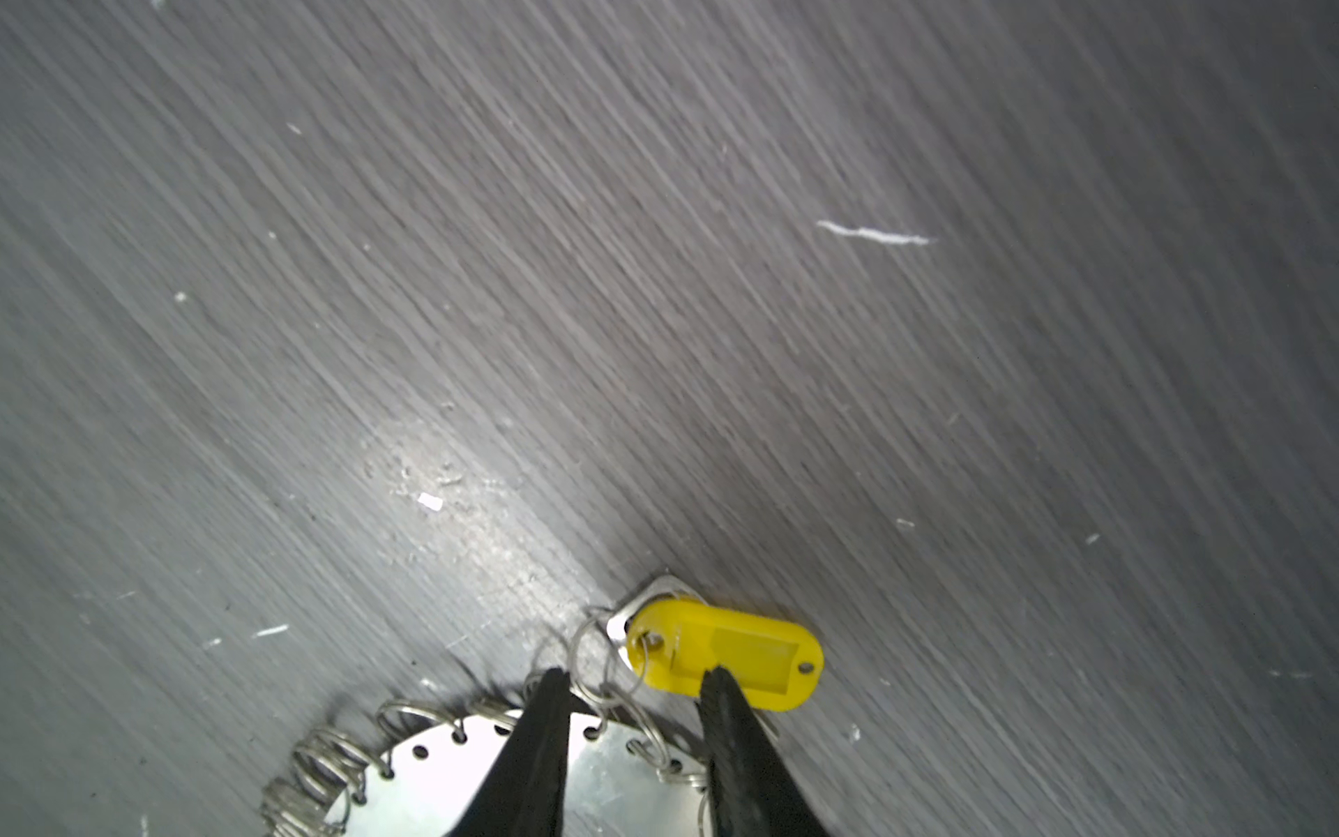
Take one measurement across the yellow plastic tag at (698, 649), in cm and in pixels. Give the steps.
Real size ~ 4.8 cm
Edges: (628, 635), (820, 675)
Apparent size = sqrt((820 - 628)**2 + (675 - 635)**2) = 196 px
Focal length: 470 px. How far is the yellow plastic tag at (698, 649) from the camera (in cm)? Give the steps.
Distance = focal length * real size / apparent size = 470 * 4.8 / 196 = 11.5 cm
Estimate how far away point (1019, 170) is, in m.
0.096
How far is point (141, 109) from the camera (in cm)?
10.3
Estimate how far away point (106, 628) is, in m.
0.127
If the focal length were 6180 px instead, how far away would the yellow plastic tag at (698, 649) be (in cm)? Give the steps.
Distance = focal length * real size / apparent size = 6180 * 4.8 / 196 = 151.3 cm
